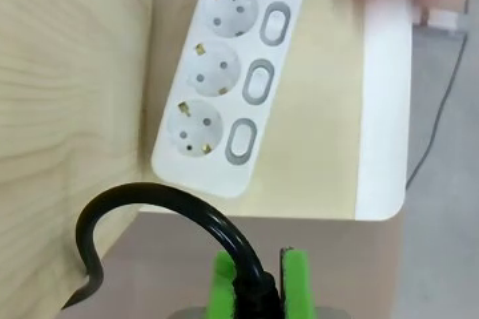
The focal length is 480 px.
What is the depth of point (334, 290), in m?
0.43
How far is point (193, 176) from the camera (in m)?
0.32
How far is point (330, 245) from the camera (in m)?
0.43
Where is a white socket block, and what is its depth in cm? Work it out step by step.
Location: (226, 80)
Edges: (183, 53), (278, 81)
Apparent size = √((278 − 183)² + (81 − 53)²) = 99 px
Real size ≈ 6.8 cm
Depth = focal length × real size / apparent size = 480 × 6.8 / 99 = 33.0 cm
